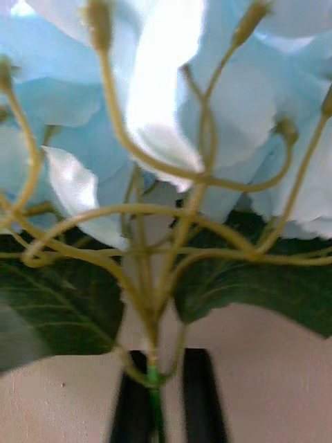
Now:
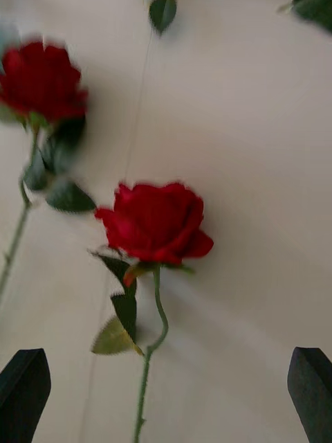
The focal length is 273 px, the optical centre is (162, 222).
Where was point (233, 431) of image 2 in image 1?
out of view
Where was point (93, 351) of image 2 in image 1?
out of view
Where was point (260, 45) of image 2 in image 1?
out of view
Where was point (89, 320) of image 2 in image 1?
out of view
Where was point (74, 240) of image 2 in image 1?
out of view
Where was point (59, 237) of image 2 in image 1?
out of view
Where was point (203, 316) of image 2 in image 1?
out of view
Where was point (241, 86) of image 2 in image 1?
out of view
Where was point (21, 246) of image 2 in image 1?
out of view
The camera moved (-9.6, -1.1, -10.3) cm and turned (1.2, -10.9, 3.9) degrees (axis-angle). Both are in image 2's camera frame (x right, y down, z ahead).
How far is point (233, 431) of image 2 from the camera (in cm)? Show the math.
Same point in image 1: out of view, so can't triangulate
Depth: about 21.9 cm
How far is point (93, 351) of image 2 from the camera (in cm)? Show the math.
Same point in image 1: out of view, so can't triangulate
Depth: about 26.0 cm
